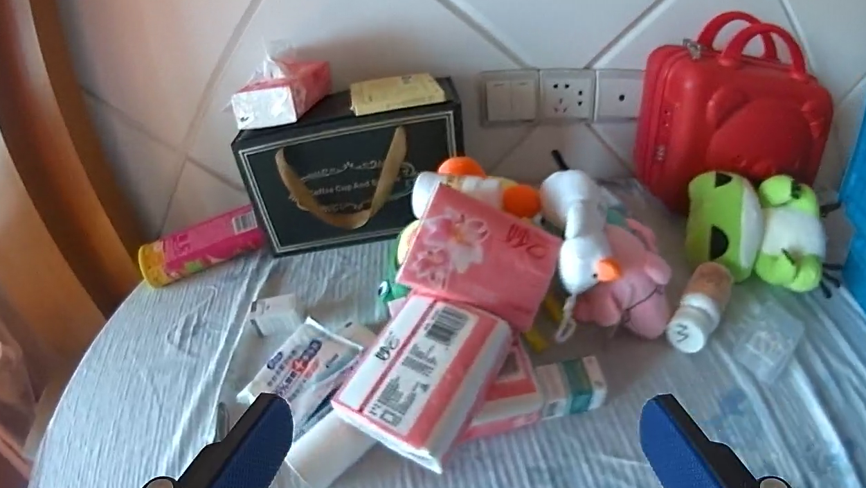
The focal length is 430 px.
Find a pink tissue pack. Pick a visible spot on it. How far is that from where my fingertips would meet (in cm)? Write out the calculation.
Where the fingertips would meet: at (469, 384), depth ≈ 13.1 cm
Pink tissue pack: at (473, 254), depth ≈ 33.0 cm
Forward = object depth - fingertip depth = 33.0 - 13.1 = 19.9 cm
Right of the fingertips ≈ 0.3 cm
Down from the fingertips ≈ -4.9 cm
Straight-line distance = sqrt(forward^2 + right^2 + down^2) = sqrt(19.9^2 + 0.3^2 + (-4.9)^2) = 20.5 cm
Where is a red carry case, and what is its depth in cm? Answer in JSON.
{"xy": [754, 116], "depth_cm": 42.8}
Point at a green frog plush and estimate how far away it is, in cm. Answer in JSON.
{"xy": [770, 232], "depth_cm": 42.8}
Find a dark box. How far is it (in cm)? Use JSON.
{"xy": [335, 150], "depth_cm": 46.5}
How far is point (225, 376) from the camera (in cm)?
40.4
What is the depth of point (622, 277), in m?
0.368
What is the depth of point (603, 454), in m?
0.334
